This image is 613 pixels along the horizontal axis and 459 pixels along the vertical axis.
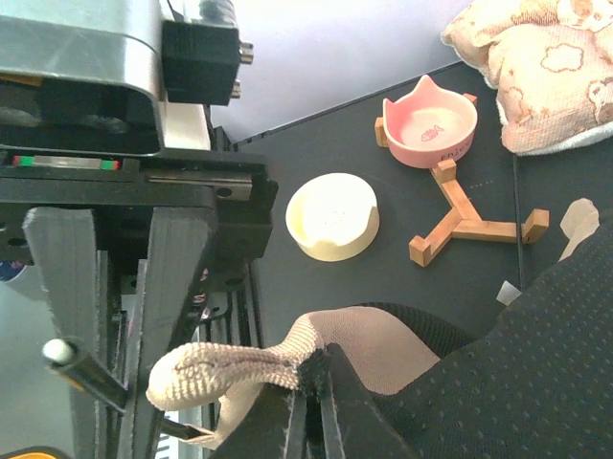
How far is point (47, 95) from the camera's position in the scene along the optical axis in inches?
2.59

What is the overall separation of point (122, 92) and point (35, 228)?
61 millimetres

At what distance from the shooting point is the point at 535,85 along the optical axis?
483mm

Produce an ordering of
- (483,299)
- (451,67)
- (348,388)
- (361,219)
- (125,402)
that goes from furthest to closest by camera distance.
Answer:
1. (451,67)
2. (361,219)
3. (483,299)
4. (125,402)
5. (348,388)

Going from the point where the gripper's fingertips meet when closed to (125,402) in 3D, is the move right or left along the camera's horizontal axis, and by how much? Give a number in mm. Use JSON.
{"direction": "left", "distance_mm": 51}

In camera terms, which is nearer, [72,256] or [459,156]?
[72,256]

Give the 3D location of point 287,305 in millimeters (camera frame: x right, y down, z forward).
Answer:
(-20, 100, 501)

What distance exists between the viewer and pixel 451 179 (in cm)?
51.3

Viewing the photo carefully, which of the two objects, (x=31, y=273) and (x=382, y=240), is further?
(x=31, y=273)

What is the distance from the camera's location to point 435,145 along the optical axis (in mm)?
539

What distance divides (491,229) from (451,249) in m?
0.053

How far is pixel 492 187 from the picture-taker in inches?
19.97

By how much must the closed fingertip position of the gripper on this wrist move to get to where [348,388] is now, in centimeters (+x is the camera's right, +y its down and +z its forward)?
(0.5, -0.5, -2.8)

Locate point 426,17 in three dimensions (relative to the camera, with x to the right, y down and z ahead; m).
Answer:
(0.222, -0.381, 0.664)

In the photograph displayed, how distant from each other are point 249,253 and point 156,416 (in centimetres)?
7.5

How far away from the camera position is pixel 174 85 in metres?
0.080

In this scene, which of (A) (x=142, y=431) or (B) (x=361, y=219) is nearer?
(A) (x=142, y=431)

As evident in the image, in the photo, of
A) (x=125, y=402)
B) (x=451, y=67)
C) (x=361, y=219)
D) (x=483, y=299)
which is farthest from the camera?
(x=451, y=67)

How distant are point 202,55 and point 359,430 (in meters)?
0.074

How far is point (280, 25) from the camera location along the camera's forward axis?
0.629 metres

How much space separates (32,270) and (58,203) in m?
0.717

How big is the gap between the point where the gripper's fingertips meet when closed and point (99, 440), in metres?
0.062

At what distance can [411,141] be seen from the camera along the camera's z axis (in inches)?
22.14

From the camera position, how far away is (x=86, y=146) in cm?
8.9

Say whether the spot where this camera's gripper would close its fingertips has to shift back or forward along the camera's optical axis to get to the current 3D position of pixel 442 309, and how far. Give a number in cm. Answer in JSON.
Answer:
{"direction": "forward", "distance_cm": 34.4}

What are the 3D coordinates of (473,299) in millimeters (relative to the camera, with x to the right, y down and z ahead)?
(199, 81, 434)

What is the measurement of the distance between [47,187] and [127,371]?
6.1 centimetres
